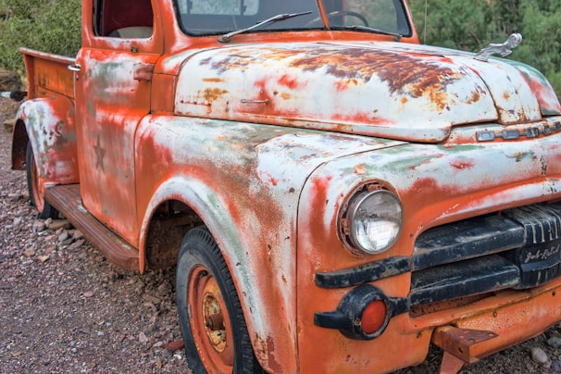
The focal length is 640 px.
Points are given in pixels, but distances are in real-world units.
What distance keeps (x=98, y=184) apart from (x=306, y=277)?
77.8 inches

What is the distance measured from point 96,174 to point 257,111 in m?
1.40

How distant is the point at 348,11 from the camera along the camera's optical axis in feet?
11.2

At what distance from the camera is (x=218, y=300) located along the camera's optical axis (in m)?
2.49

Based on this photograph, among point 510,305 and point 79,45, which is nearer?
point 510,305

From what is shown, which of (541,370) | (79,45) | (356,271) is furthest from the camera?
(79,45)

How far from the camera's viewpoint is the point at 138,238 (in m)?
3.06

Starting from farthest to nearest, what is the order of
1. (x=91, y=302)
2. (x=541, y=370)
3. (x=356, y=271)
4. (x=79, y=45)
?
1. (x=79, y=45)
2. (x=91, y=302)
3. (x=541, y=370)
4. (x=356, y=271)

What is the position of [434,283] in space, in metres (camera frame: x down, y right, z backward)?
(0.31, 0.50, -2.06)

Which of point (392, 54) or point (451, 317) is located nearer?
point (451, 317)

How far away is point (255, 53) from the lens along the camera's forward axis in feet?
8.90

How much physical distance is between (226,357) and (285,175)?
93cm

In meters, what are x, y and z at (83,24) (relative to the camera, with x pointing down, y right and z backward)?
(-0.94, -1.13, -3.73)

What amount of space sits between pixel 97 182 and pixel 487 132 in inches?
86.8

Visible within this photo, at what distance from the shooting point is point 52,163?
438 cm

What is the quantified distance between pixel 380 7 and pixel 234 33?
1.04m

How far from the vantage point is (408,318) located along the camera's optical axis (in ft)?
6.69

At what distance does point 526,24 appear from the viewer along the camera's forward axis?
9934mm

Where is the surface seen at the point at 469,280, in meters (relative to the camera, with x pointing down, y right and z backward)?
(0.31, 0.63, -2.10)

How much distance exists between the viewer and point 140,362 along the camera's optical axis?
3032mm

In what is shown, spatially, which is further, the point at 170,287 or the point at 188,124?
the point at 170,287

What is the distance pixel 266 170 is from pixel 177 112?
0.92m

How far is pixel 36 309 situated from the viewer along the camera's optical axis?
11.9 feet
